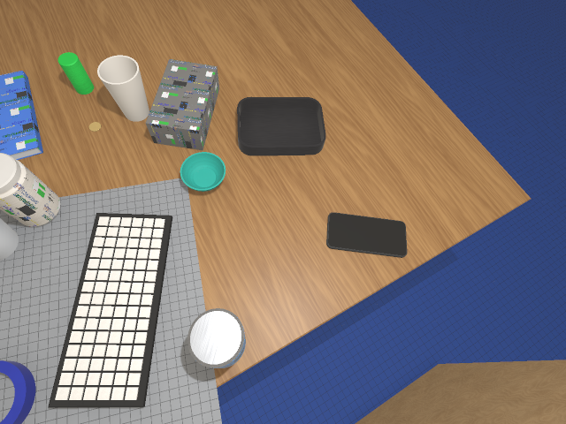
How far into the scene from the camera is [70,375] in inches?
19.67

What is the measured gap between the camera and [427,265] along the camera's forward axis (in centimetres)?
155.9

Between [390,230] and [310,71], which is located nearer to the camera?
[390,230]

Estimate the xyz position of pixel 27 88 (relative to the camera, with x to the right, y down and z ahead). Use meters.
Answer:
(-0.523, -0.253, 0.710)

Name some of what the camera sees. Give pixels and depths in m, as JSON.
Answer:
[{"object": "cup", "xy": [126, 91], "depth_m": 0.628}, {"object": "box", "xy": [184, 104], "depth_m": 0.662}, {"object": "phone", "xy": [366, 235], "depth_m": 0.640}, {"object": "tray", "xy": [280, 126], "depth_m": 0.734}]

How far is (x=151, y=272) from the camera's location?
0.571 meters

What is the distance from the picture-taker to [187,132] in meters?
0.647

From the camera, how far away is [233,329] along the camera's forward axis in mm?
456

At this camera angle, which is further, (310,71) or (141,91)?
(310,71)

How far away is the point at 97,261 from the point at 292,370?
989 millimetres

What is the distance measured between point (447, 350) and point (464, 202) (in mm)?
972

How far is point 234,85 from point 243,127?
12.1cm

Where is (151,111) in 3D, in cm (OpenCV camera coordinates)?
(-24.6, -18.8, 64.9)

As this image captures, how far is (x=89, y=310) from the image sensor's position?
1.766ft

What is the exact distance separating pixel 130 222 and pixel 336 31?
26.79 inches

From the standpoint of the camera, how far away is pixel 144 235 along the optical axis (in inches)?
23.45

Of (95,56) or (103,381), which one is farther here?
(95,56)

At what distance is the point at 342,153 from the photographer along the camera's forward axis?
0.723 meters
